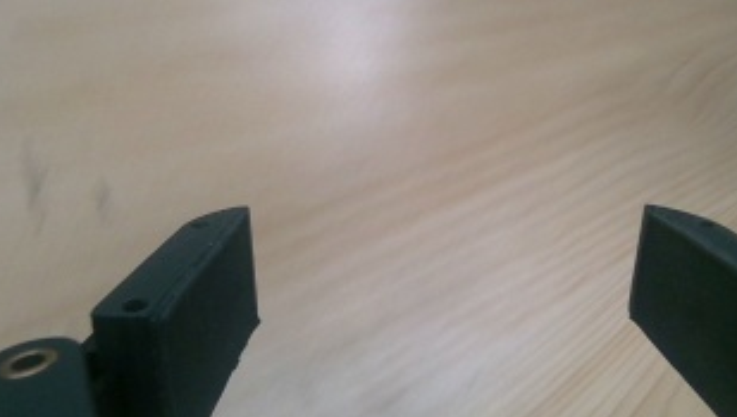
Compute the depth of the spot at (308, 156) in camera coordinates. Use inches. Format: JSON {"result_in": 8.7}
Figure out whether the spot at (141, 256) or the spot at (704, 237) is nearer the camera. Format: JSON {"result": "spot at (704, 237)"}
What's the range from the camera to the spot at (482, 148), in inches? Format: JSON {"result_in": 9.3}
